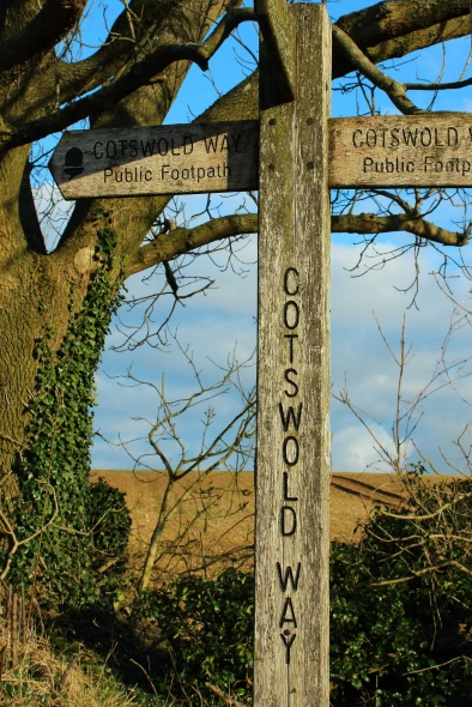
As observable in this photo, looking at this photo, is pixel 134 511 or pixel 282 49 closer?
pixel 282 49

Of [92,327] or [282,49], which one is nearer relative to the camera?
[282,49]

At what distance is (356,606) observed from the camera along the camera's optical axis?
8.15 m

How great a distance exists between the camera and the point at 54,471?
30.8 ft

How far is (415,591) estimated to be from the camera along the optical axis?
834cm

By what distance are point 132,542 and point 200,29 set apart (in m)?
6.86

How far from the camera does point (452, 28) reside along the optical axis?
9981mm

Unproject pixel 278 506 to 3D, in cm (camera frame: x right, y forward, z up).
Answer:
(17, 374, -61)

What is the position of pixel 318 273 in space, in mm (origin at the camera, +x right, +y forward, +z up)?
(335, 3797, 325)

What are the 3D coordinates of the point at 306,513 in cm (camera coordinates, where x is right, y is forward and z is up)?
(28, 371, -63)

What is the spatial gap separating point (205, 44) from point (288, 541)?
5.62 meters

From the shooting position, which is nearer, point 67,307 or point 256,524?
point 256,524

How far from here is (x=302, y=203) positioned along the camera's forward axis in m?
3.84

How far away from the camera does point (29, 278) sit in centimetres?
961

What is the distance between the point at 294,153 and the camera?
3.87 m

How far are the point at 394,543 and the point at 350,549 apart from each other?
1.41 feet

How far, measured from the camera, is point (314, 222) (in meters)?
3.83

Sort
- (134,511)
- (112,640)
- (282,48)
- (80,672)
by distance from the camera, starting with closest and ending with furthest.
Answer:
1. (282,48)
2. (80,672)
3. (112,640)
4. (134,511)

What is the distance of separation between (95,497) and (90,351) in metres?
1.91

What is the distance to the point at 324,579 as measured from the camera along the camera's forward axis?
3.69 meters

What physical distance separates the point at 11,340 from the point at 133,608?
3.01 metres

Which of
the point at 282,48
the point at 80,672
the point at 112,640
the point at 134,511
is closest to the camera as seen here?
the point at 282,48

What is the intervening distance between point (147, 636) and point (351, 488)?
21.6 ft
